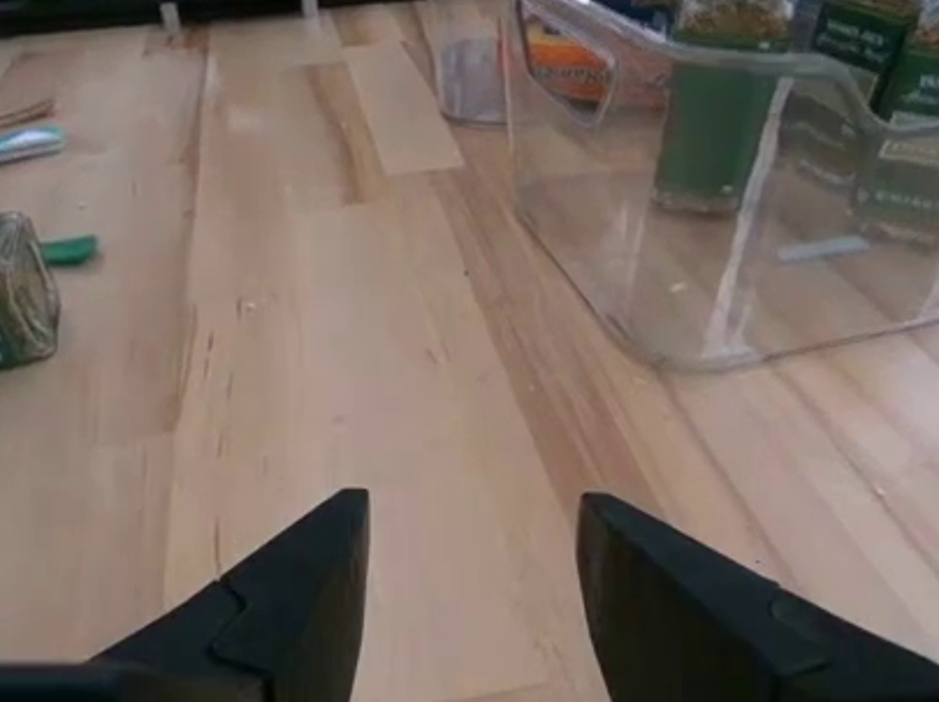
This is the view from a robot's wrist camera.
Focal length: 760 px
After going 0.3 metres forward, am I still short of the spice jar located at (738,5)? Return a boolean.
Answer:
False
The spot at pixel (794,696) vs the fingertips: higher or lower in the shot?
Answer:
The spot at pixel (794,696) is lower in the shot.
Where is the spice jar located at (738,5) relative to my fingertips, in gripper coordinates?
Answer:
Shift 9.3 centimetres to the right, 8.6 centimetres up and 17.2 centimetres forward.
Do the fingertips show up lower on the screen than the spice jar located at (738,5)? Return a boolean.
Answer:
True.
